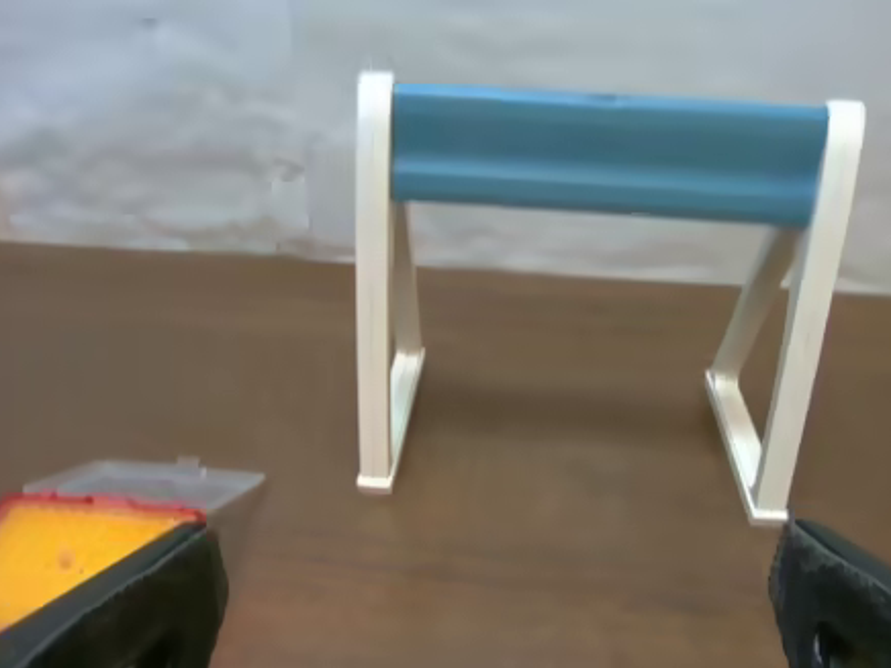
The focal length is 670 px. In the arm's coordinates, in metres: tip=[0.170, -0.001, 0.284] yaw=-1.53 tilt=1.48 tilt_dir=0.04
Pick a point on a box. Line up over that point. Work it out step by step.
Box: pixel (31, 564)
Going straight down, the gripper lands: below the image
Error right in the image ≈ -0.249 m
Error up in the image ≈ 0.159 m
Image right, in the arm's axes = (cos(yaw), sin(yaw)) = (cos(-1.53), sin(-1.53)) = (0.041, -0.999)
Image up, in the arm's axes = (-sin(yaw), cos(yaw)) = (0.999, 0.041)
Move = error right · image right + error up · image up = -0.249 · (0.041, -0.999) + 0.159 · (0.999, 0.041) = (0.149, 0.255) m
Target = tip + move = (0.170, -0.001) + (0.149, 0.255) = (0.319, 0.254) m
Distance to move = √(0.149² + 0.255²) = 0.295 m
Lined up already (within 0.02 m)? 0.295 ≥ 0.02, so no
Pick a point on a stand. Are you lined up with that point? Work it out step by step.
Stand: pixel (612, 154)
Going straight down, the gripper lands: below the image
Error right in the image ≈ 0.067 m
Error up in the image ≈ 0.332 m
Image right, in the arm's axes = (cos(yaw), sin(yaw)) = (cos(-1.53), sin(-1.53)) = (0.041, -0.999)
Image up, in the arm's axes = (-sin(yaw), cos(yaw)) = (0.999, 0.041)
Move = error right · image right + error up · image up = 0.067 · (0.041, -0.999) + 0.332 · (0.999, 0.041) = (0.334, -0.053) m
Target = tip + move = (0.170, -0.001) + (0.334, -0.053) = (0.504, -0.054) m
Distance to move = √(0.334² + (-0.053)²) = 0.338 m
Lined up (within 0.02 m)? 0.338 ≥ 0.02, so no
